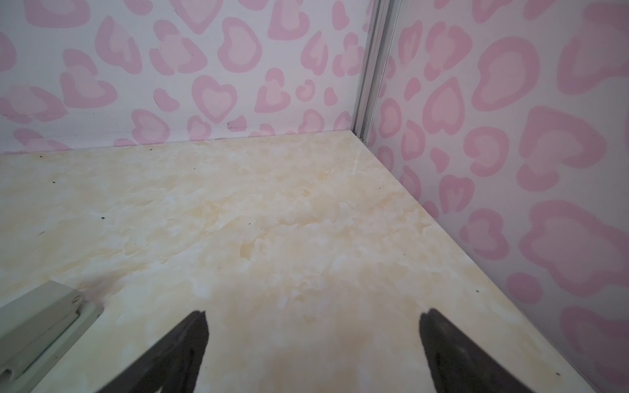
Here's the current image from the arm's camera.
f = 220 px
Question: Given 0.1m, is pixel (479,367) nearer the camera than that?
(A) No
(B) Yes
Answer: (B)

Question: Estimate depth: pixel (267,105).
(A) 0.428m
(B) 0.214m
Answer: (A)

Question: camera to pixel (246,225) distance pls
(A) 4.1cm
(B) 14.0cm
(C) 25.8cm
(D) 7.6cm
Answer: (C)

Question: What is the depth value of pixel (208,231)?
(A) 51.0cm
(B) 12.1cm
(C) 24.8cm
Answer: (C)

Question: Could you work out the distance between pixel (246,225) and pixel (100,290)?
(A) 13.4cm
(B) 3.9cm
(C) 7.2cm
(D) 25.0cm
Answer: (A)

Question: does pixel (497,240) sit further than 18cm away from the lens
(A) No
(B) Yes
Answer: (B)

